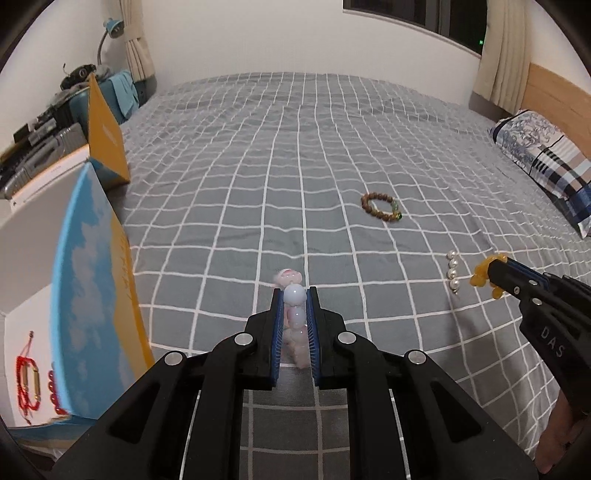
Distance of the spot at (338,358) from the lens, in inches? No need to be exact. About 3 in.
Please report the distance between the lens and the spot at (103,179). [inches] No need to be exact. About 9 in.
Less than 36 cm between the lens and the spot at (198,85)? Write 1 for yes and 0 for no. 0
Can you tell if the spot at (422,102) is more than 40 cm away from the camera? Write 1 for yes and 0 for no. 1
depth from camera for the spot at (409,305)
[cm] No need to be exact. About 19 cm.
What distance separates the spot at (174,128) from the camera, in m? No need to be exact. About 0.55 m.
